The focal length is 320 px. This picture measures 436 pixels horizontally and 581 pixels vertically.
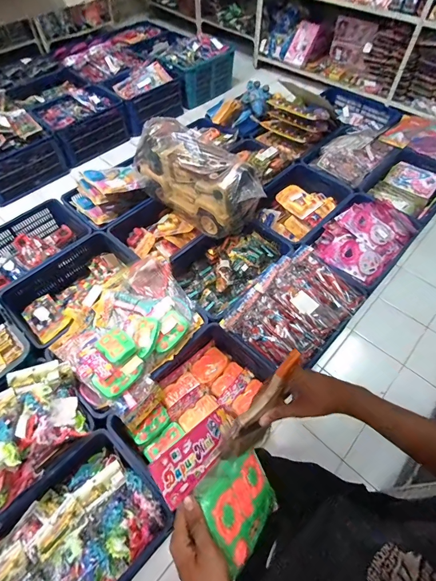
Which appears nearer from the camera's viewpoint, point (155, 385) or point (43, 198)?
point (155, 385)

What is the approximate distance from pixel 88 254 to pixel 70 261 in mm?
108

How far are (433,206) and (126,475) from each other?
7.737 feet

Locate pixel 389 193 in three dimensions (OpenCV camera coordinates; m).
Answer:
(1.165, -0.659, 2.205)

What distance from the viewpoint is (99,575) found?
40.73 inches

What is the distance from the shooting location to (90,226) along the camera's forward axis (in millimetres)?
1907

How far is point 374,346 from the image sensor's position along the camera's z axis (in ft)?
5.929

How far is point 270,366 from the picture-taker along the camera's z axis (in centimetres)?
140.8

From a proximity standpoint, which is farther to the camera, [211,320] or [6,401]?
[211,320]

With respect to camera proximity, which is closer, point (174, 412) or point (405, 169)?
point (174, 412)

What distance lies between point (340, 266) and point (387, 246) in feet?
0.947

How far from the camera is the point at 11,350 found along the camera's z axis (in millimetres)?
1507

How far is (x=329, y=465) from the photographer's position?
1.460 meters

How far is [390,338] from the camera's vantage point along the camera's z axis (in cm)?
181.0

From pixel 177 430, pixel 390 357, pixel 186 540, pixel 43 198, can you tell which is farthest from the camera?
pixel 43 198

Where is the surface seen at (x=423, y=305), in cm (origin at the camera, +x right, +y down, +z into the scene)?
(121.4, 8.6, 191.4)

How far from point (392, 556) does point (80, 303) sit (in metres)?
1.701

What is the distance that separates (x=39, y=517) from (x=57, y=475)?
0.130 metres

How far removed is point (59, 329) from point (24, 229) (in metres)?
0.748

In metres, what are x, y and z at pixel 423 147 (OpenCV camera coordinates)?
(1.404, -0.977, 2.220)

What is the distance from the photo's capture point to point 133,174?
1966mm

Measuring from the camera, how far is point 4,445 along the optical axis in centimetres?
103.5

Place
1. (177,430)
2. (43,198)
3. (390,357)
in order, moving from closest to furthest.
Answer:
(177,430)
(390,357)
(43,198)
